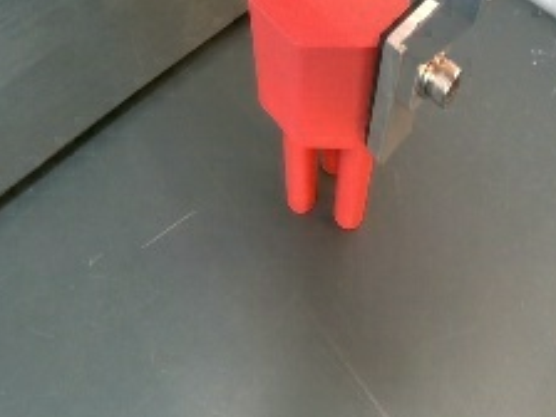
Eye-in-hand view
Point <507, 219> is 0 inches above the table.
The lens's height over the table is 7 inches.
